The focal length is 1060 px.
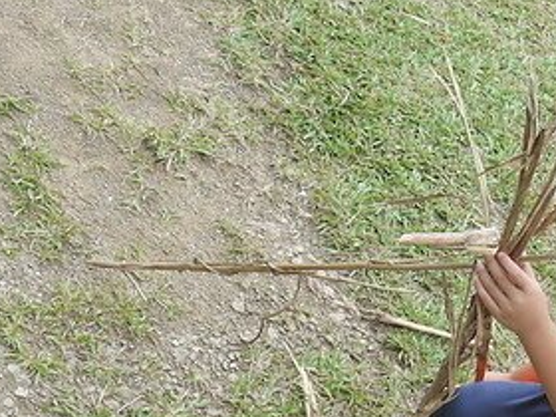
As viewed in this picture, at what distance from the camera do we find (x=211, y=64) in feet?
11.0

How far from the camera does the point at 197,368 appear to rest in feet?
8.53

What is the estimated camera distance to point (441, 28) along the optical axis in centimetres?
390

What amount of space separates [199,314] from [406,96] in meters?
1.21

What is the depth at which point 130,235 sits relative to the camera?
2793 mm

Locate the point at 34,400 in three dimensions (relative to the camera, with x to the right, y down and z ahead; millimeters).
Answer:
(-521, 419, 2397)

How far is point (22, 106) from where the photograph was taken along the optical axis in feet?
9.69

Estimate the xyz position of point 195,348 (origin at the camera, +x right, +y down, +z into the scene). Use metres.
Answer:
(-0.20, 0.34, 2.64)

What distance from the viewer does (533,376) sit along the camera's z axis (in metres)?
2.42

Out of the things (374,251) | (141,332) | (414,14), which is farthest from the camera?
(414,14)

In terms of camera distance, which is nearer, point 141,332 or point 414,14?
point 141,332

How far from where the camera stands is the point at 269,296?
283 centimetres

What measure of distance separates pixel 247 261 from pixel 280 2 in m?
1.12

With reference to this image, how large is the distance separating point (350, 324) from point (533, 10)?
1.97 m

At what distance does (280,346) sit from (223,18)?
123cm

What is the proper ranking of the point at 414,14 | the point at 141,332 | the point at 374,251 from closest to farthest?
the point at 141,332 < the point at 374,251 < the point at 414,14

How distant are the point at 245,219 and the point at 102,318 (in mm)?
558

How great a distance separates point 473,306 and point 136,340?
36.2 inches

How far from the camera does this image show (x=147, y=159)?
2999 mm

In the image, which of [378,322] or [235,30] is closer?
[378,322]

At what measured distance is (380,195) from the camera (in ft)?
10.5

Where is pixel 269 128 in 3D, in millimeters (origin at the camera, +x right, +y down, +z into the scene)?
(-21, -239, 3249)
